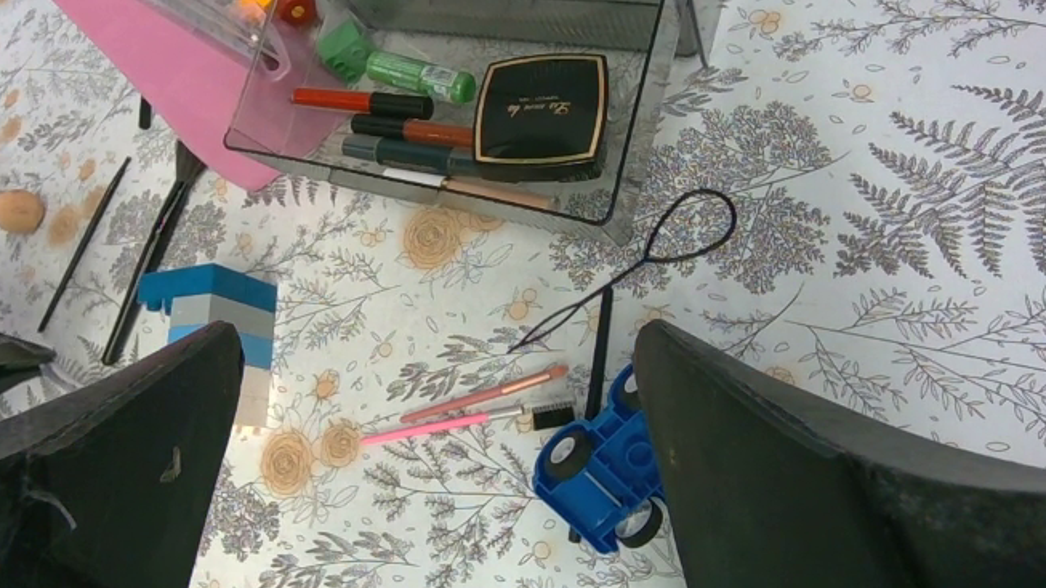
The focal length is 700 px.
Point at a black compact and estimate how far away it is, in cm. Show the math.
Location: (545, 92)
Opposite edges: (476, 117), (604, 117)
Apparent size = 604 - 476 = 128 px
True size ≈ 6.4 cm
Distance = focal length * true size / apparent size = 700 * 6.4 / 128 = 35.0 cm
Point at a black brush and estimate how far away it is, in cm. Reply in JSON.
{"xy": [167, 215], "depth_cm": 54.0}
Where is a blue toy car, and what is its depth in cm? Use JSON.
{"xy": [596, 471], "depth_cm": 32.3}
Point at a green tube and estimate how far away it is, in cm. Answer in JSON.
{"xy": [398, 71], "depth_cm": 40.0}
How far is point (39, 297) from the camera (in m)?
0.594
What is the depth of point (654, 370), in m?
0.137
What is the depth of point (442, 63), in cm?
47.9
